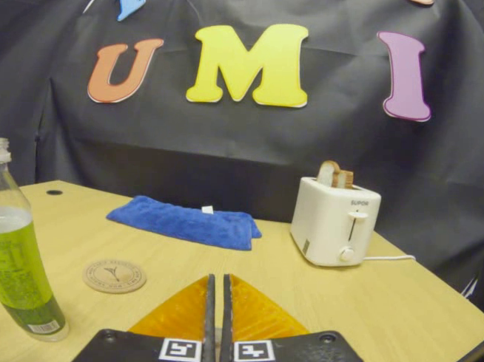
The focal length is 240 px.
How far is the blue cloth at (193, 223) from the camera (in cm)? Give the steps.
Physical size ≈ 36.3 cm
Edge pixels: (113, 210), (261, 234)
Size in the image = √((261 - 113)² + (234 - 210)²) = 150 px
Depth = focal length × physical size / size in the image = 240 × 36.3 / 150 = 58.1 cm
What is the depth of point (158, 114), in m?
0.783
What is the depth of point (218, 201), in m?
0.755
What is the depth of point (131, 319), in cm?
21.5
